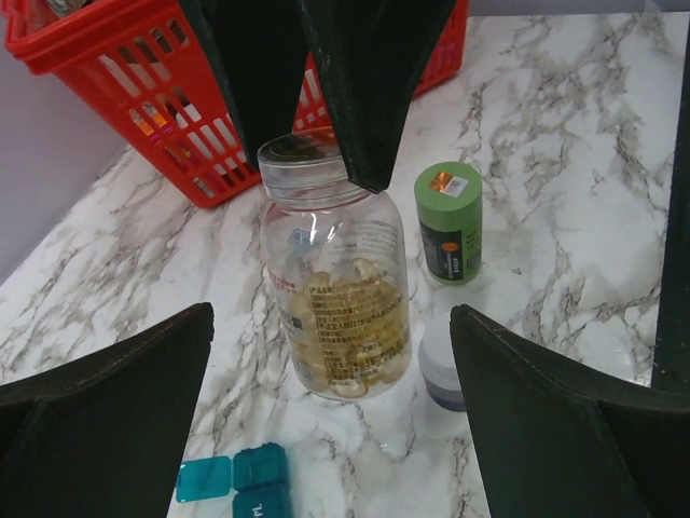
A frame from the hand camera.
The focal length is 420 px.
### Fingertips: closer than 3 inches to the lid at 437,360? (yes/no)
No

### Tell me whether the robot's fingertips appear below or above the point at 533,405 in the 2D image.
Above

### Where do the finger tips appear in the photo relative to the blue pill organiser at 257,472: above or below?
Above

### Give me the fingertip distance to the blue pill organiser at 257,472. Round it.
22 centimetres

